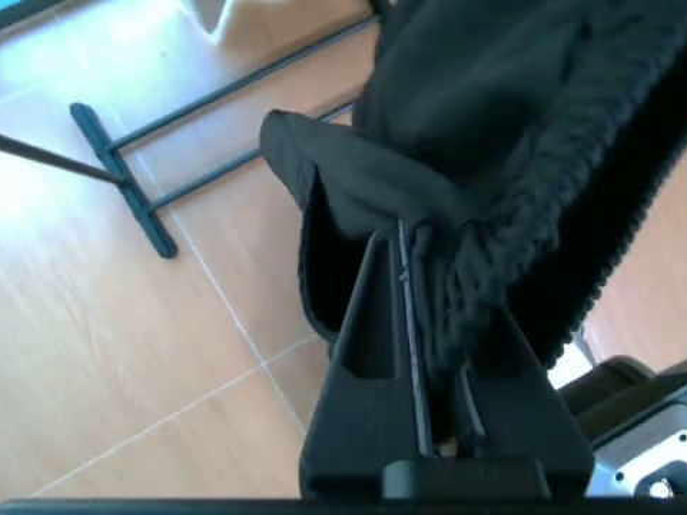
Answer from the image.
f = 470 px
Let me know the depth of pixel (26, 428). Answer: Pixel (26, 428) sits 120.4 centimetres from the camera.
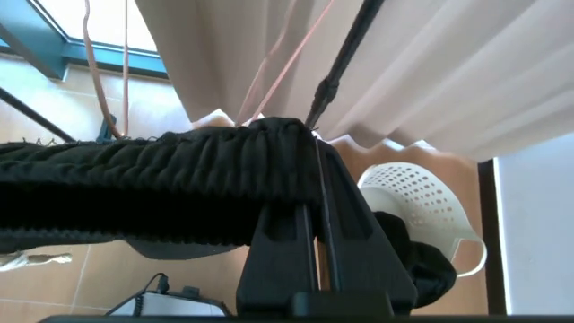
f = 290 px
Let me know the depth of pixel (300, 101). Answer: Pixel (300, 101) sits 108.5 centimetres from the camera.
